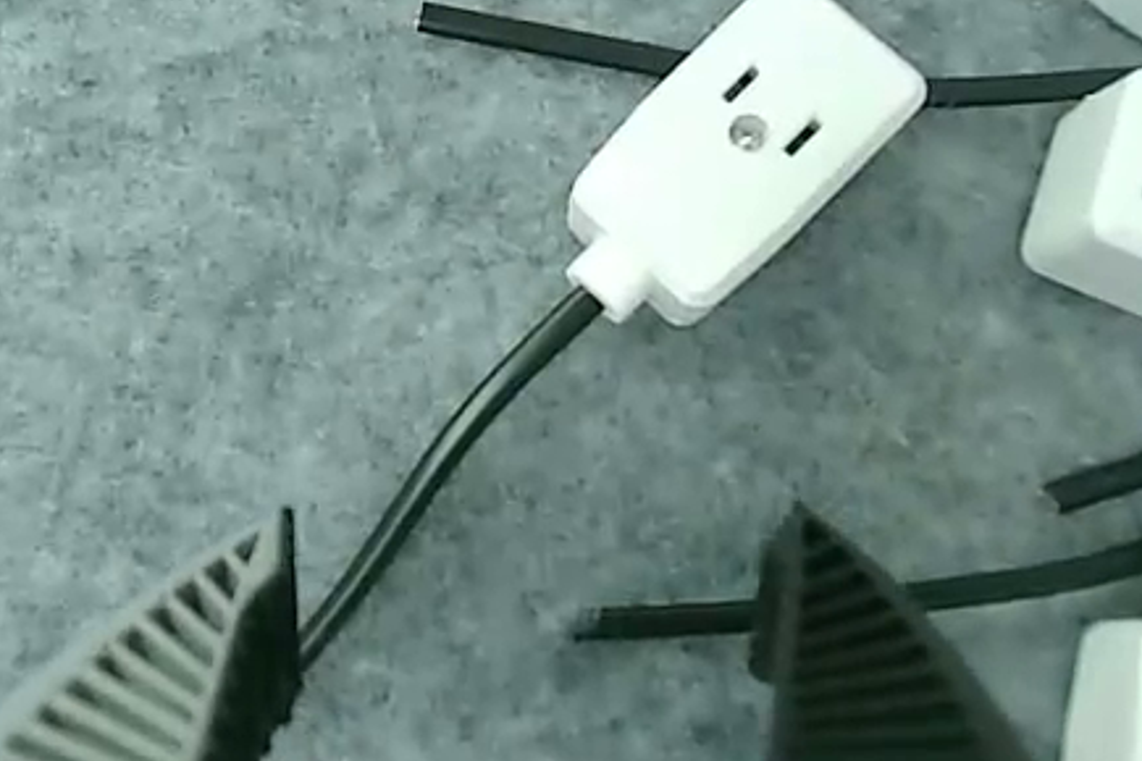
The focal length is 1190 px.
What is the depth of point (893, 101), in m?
0.153
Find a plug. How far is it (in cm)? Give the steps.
Location: (741, 145)
Opposite edges: (594, 292), (859, 27)
Span in pixels = √((859 - 594)² + (292 - 27)²) = 375 px
True span ≈ 4.9 cm
Distance = focal length × true span / span in pixels = 1190 × 4.9 / 375 = 15.5 cm
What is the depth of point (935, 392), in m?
0.171
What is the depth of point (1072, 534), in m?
0.169
